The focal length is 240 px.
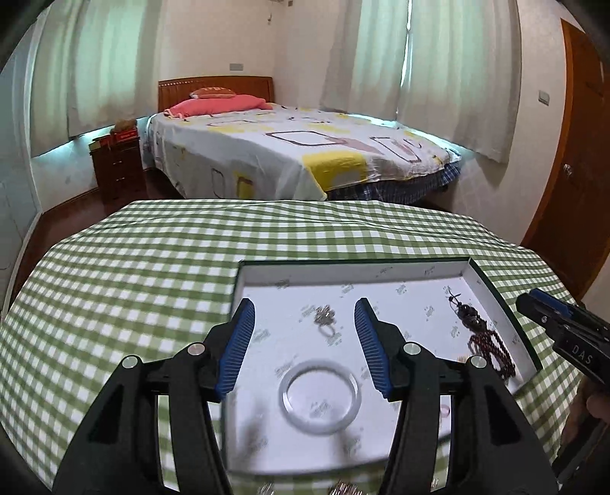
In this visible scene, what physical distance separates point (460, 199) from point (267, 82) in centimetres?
239.8

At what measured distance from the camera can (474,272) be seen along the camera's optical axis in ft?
0.928

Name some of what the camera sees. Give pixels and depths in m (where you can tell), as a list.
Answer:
- dark nightstand [118,168]: 1.381 m
- bed [285,148]: 0.549 m
- green checked cloth [133,274]: 0.256 m
- tassel [490,343]: 0.190 m
- pale translucent bangle [320,396]
- silver ring [325,316]

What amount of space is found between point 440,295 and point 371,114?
1.763m

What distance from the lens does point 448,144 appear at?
52.69 inches

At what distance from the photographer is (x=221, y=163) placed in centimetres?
70.4

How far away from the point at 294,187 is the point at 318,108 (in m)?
1.986

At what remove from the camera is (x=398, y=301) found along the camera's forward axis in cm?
26.4

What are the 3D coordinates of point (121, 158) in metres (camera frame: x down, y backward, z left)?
(-0.704, -1.362, 1.483)

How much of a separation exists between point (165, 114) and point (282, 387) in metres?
2.208

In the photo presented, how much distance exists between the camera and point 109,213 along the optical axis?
4.300ft

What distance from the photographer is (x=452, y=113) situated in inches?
45.52

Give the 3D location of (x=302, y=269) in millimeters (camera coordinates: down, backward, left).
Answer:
(27, -266, 3)

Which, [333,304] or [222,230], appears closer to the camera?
[333,304]

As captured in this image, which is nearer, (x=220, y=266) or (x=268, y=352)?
(x=268, y=352)

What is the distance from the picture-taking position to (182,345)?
7.59 inches

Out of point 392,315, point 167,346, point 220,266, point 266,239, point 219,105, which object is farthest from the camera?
point 219,105

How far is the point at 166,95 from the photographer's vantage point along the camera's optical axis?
62.01 inches
